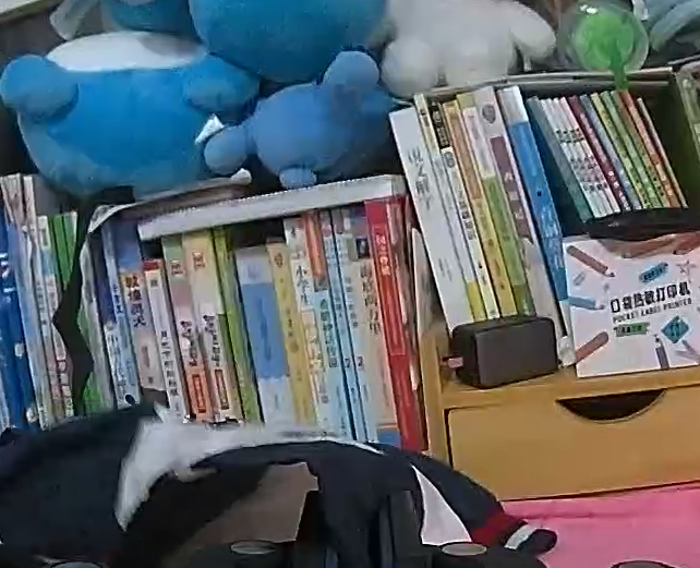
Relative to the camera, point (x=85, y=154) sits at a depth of 59.9 cm.
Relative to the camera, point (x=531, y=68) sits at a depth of 63.7 cm.
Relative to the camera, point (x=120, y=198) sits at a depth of 62.3 cm.
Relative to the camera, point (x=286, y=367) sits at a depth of 62.3 cm.
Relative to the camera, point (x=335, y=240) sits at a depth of 59.5 cm.
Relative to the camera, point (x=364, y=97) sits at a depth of 60.8 cm.
